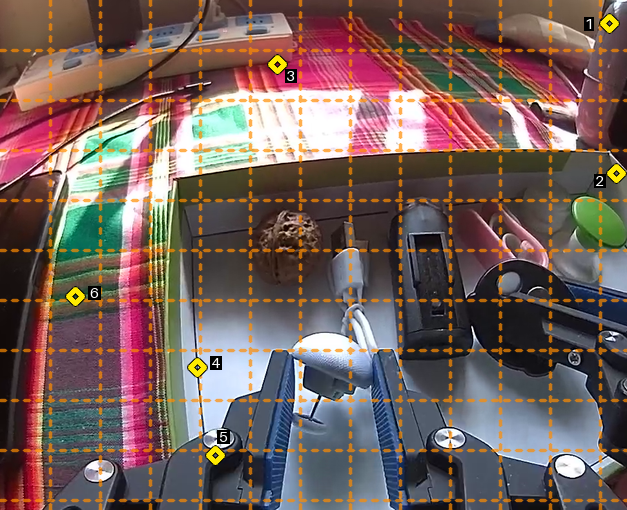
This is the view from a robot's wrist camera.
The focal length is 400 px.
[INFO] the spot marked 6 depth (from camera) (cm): 16
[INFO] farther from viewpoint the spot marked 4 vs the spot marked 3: spot marked 3
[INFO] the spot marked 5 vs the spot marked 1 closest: spot marked 5
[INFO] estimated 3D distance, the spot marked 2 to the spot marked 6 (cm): 30
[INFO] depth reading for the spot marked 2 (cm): 18
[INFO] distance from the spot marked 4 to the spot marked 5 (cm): 7
